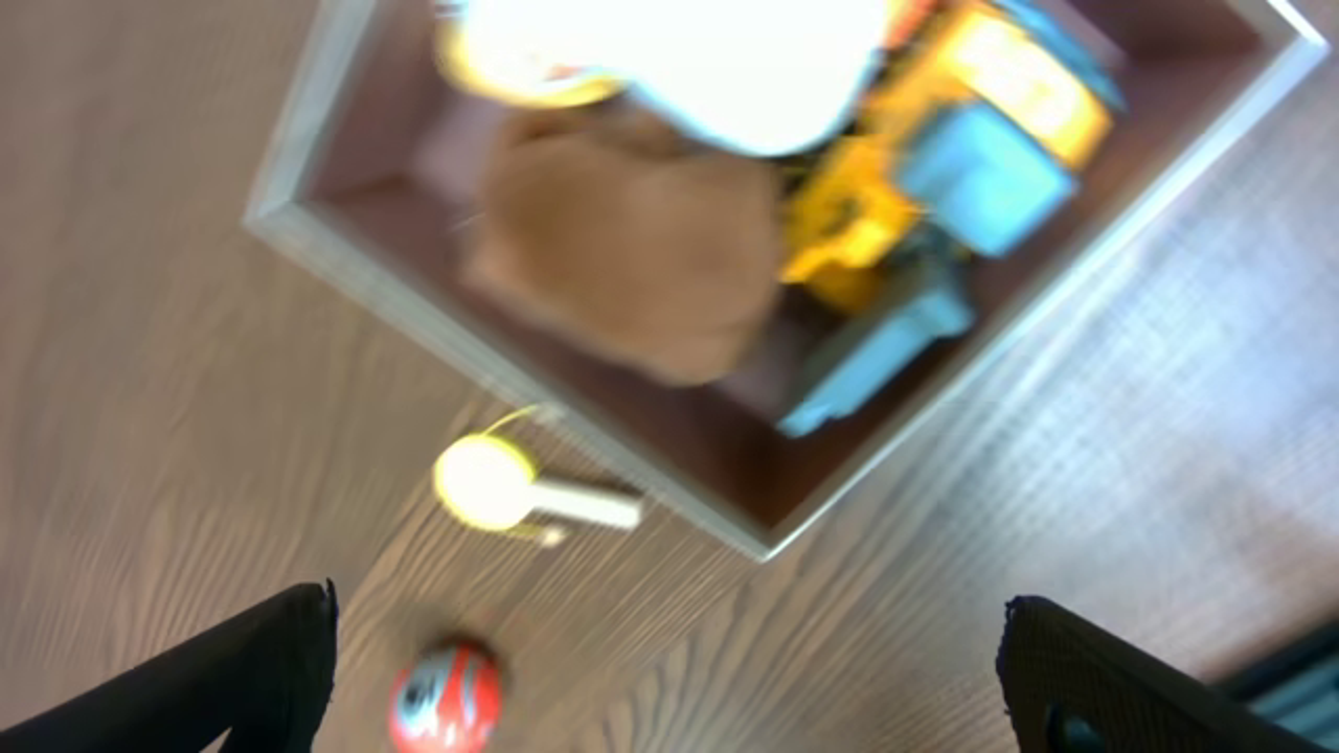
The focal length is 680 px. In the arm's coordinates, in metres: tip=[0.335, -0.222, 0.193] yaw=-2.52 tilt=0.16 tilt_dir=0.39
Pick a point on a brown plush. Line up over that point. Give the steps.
Brown plush: at (630, 239)
Going straight down, the gripper lands at: (737, 321)
Error right in the image ≈ -0.031 m
Error up in the image ≈ 0.027 m
Image right, in the arm's axes = (cos(yaw), sin(yaw)) = (cos(-2.52), sin(-2.52)) = (-0.813, -0.582)
Image up, in the arm's axes = (-sin(yaw), cos(yaw)) = (0.582, -0.813)
Move = error right × image right + error up × image up = -0.031 × (-0.813, -0.582) + 0.027 × (0.582, -0.813) = (0.041, -0.004) m
New position = tip + move = (0.335, -0.222) + (0.041, -0.004) = (0.376, -0.226) m
Length of the move = √(0.041² + (-0.004)²) = 0.041 m
Lined up to begin with (within 0.02 m)? 0.041 ≥ 0.02, so no
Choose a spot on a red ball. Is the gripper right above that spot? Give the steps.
Red ball: at (448, 691)
Going straight down, the gripper lands at: (737, 321)
Error right in the image ≈ -0.144 m
Error up in the image ≈ -0.228 m
Image right, in the arm's axes = (cos(yaw), sin(yaw)) = (cos(-2.52), sin(-2.52)) = (-0.813, -0.582)
Image up, in the arm's axes = (-sin(yaw), cos(yaw)) = (0.582, -0.813)
Move = error right × image right + error up × image up = -0.144 × (-0.813, -0.582) + (-0.228) × (0.582, -0.813) = (-0.016, 0.269) m
New position = tip + move = (0.335, -0.222) + (-0.016, 0.269) = (0.319, 0.047) m
Length of the move = √((-0.016)² + 0.269²) = 0.269 m
Lined up (within 0.02 m)? 0.269 ≥ 0.02, so no
